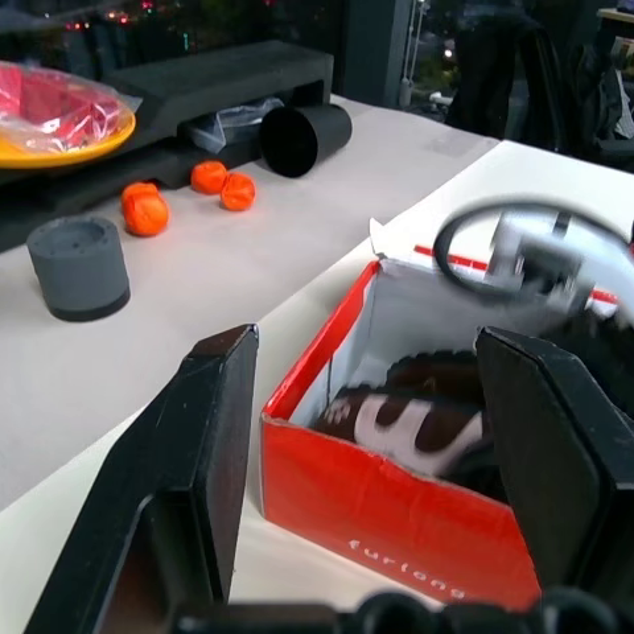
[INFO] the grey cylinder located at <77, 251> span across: 2.3 in.
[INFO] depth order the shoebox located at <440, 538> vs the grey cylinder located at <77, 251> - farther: The grey cylinder.
